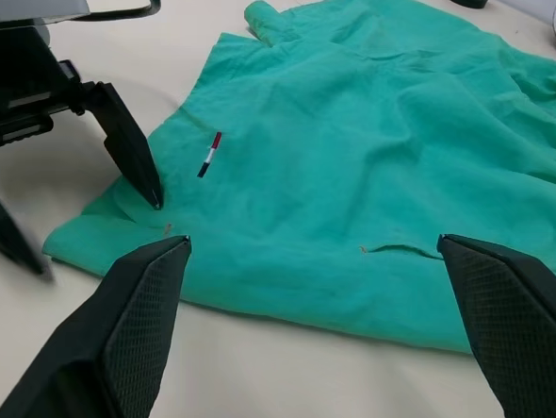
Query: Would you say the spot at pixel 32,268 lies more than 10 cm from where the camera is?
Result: Yes.
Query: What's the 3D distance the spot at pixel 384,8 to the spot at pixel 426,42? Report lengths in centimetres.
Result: Roughly 9.0 cm.
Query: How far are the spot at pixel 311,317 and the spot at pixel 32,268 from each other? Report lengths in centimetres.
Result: Roughly 13.1 cm.
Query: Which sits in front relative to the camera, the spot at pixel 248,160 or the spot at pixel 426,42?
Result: The spot at pixel 248,160.
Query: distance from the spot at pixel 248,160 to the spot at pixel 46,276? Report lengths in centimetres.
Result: Roughly 12.7 cm.
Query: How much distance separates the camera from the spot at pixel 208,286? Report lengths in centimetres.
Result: Roughly 17.2 cm.
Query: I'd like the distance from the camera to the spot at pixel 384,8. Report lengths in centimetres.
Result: Roughly 47.2 cm.
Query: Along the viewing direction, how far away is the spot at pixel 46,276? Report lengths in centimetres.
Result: Roughly 17.6 cm.
